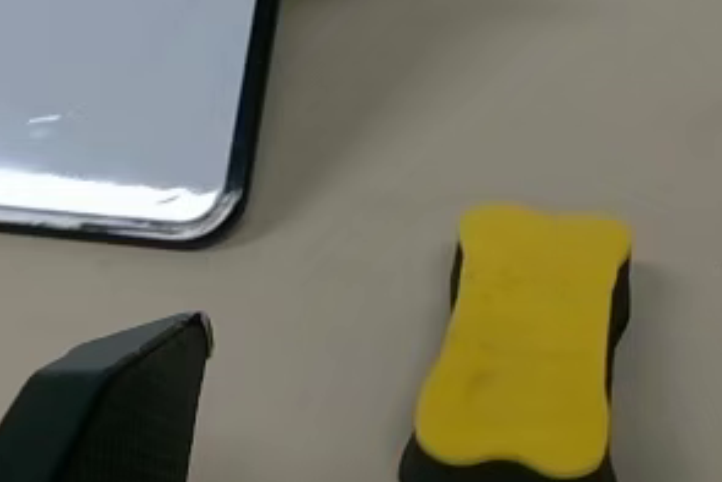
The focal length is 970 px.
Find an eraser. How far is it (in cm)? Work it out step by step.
Location: (520, 363)
Edge pixels: (434, 362), (611, 383)
Size in the image = √((611 - 434)² + (383 - 362)²) = 178 px
Actual size ≈ 3.0 cm
Distance = focal length · actual size / size in the image = 970 · 3.0 / 178 = 16.3 cm
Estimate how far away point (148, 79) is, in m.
0.22
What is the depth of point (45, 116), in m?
0.22
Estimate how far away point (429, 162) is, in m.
0.24
